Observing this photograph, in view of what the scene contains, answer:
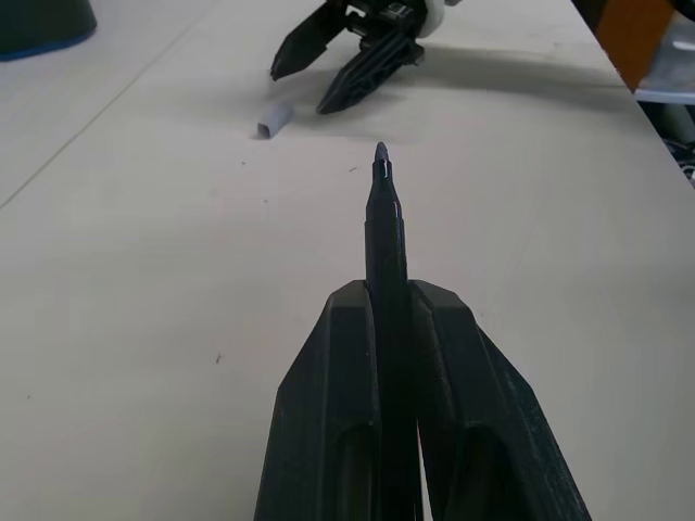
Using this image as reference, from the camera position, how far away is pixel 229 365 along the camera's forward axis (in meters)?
0.16

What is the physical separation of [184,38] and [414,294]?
0.43 m

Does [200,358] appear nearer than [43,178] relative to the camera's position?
Yes

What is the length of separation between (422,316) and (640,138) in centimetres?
27.7

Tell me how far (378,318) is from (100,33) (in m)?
0.50

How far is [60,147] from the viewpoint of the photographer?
0.921ft

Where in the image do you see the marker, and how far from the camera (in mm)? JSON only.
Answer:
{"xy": [386, 232], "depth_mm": 93}

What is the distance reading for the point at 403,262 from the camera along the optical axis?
9.1cm

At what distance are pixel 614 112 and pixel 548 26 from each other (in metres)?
0.16

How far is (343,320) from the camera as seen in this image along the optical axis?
0.241 feet

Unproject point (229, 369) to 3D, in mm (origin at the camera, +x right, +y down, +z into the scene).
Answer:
(-44, 40, 159)

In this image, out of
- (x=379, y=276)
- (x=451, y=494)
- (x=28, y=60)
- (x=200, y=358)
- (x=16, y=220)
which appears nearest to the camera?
(x=451, y=494)

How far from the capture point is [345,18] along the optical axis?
30.4 centimetres

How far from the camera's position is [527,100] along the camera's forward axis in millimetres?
302

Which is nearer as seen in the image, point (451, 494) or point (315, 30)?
point (451, 494)

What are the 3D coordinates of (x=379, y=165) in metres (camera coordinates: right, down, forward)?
(0.008, -0.023, 0.104)

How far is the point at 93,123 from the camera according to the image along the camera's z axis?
302mm

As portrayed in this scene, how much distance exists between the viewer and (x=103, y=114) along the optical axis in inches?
12.22
